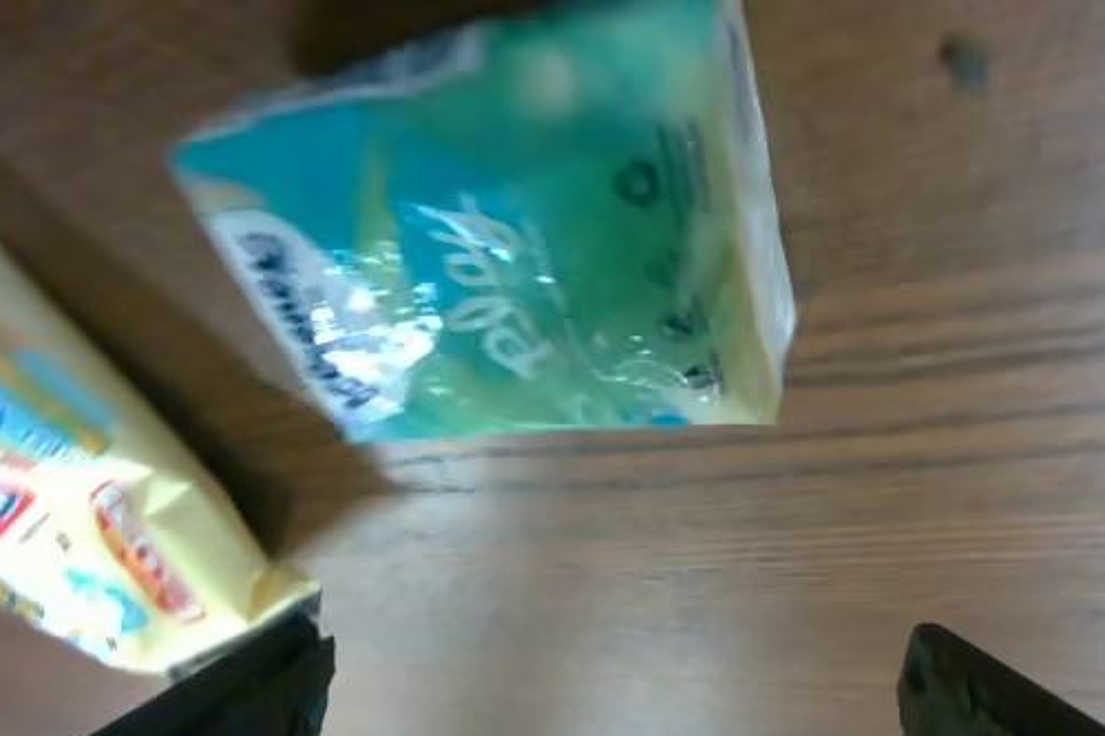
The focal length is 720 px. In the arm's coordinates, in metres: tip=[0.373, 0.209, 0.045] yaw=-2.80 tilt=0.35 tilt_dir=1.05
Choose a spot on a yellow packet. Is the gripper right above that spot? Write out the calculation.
Yellow packet: at (74, 518)
Going straight down, the gripper lands at: (686, 418)
Offset right in the image ≈ -0.146 m
Offset up in the image ≈ -0.047 m
Image right, in the arm's axes = (cos(yaw), sin(yaw)) = (cos(-2.80), sin(-2.80)) = (-0.942, -0.335)
Image up, in the arm's axes = (-sin(yaw), cos(yaw)) = (0.335, -0.942)
Move = offset right · image right + offset up · image up = -0.146 · (-0.942, -0.335) + (-0.047) · (0.335, -0.942) = (0.122, 0.093) m
Goal = tip + move = (0.373, 0.209) + (0.122, 0.093) = (0.495, 0.302) m
Length of the move = √(0.122² + 0.093²) = 0.153 m
Lined up (within 0.02 m)? 0.153 ≥ 0.02, so no
